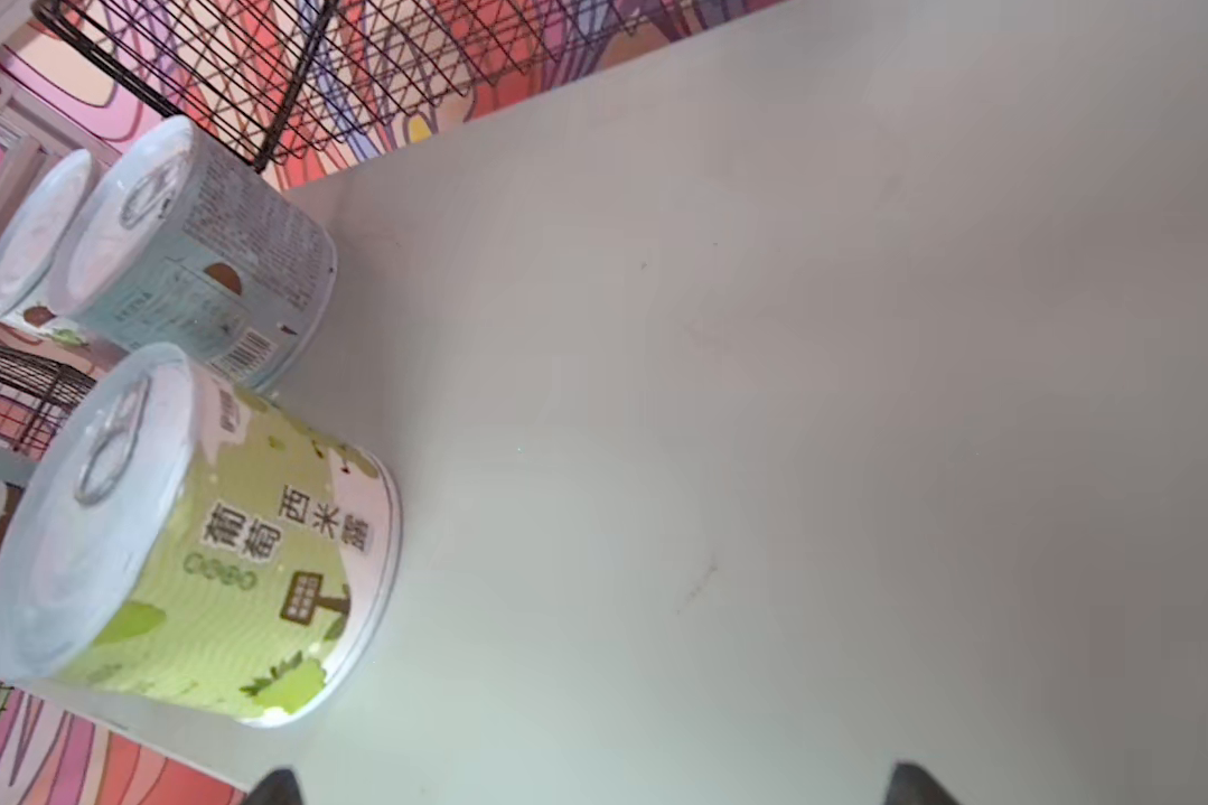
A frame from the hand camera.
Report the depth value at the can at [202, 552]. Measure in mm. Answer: 157 millimeters
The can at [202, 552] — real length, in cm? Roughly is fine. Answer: 9 centimeters
